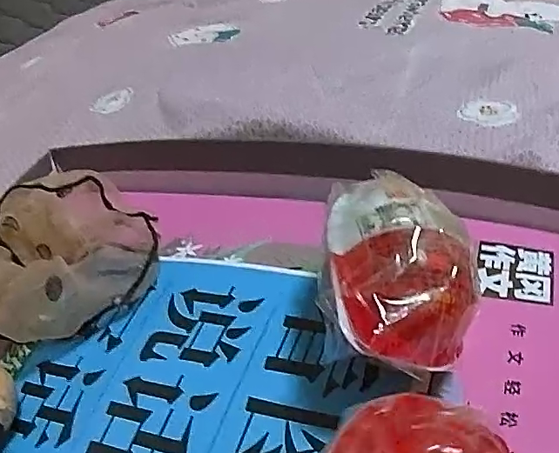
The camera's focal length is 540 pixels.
Q1. Camera distance of pixel (299, 379)?
[A] 39.9 cm
[B] 17.4 cm
[C] 11.5 cm
[D] 26.3 cm
A1. B

Q2. Camera distance of pixel (483, 36)?
[A] 43.0 cm
[B] 91.8 cm
[C] 20.1 cm
[D] 9.4 cm
A2. A

Q3. Camera distance of pixel (38, 330)?
[A] 19.6 cm
[B] 12.6 cm
A3. A

Q4. Camera distance of pixel (354, 173)?
[A] 46.6 cm
[B] 24.1 cm
[C] 12.5 cm
[D] 6.5 cm
A4. B

